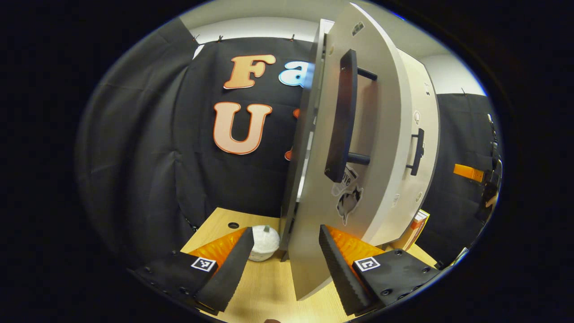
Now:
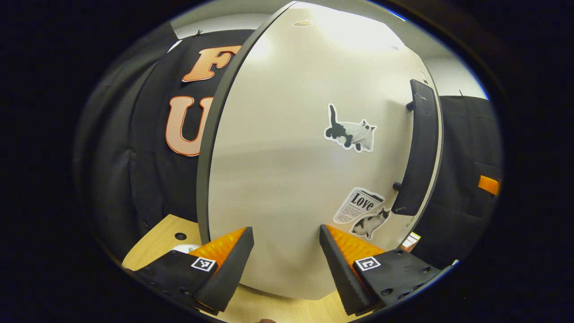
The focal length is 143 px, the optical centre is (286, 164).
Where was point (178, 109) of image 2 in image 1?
[225, 114]
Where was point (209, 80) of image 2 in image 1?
[251, 88]
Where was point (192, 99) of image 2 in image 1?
[238, 105]
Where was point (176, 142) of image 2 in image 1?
[226, 143]
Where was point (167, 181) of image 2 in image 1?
[215, 178]
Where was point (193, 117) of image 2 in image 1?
[241, 121]
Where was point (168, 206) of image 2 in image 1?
[211, 202]
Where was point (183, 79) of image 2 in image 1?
[224, 86]
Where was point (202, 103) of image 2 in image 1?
[249, 109]
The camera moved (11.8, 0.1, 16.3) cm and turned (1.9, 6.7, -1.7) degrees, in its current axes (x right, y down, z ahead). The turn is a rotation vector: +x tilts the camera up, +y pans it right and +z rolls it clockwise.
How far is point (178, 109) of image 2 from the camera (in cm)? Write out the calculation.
Match in image 1: (225, 114)
Lens distortion: too large to triangulate
Depth by eye ≈ 50.5 cm
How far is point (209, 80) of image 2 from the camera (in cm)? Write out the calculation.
Match in image 1: (251, 88)
Lens distortion: too large to triangulate
Depth by eye ≈ 51.9 cm
